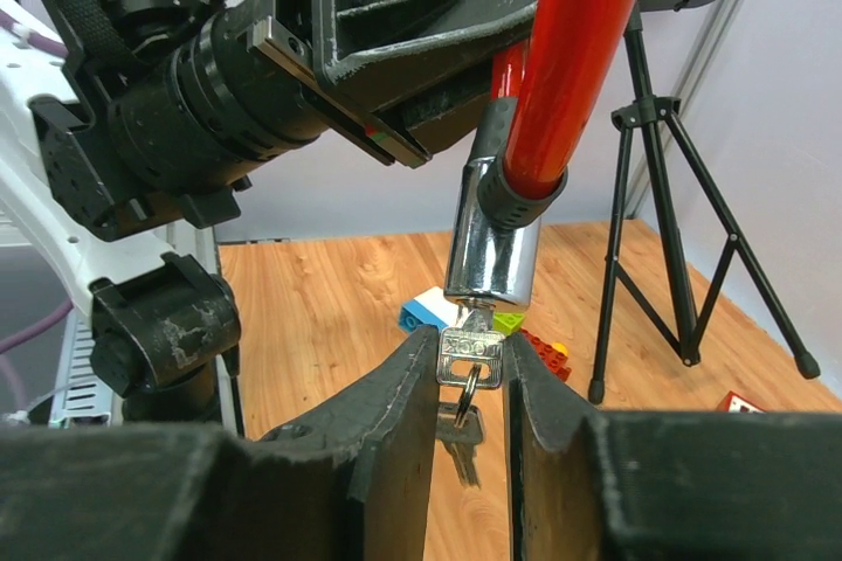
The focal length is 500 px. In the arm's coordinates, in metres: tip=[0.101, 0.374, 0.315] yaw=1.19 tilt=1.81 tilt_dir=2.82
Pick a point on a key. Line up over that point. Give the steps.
Key: at (460, 438)
Where the gripper would land: (470, 338)
Offset right in the image ≈ 0.002 m
Offset up in the image ≈ -0.023 m
Image right, in the arm's axes = (cos(yaw), sin(yaw)) = (cos(1.19), sin(1.19)) = (0.372, 0.928)
Image up, in the arm's axes = (-sin(yaw), cos(yaw)) = (-0.928, 0.372)
Move = offset right × image right + offset up × image up = 0.002 × (0.372, 0.928) + (-0.023) × (-0.928, 0.372) = (0.022, -0.007) m
Goal = tip + move = (0.101, 0.374) + (0.022, -0.007) = (0.123, 0.367) m
Distance to move = √(0.022² + (-0.007)²) = 0.023 m
Lined up to begin with (within 0.02 m)? 0.023 ≥ 0.02, so no
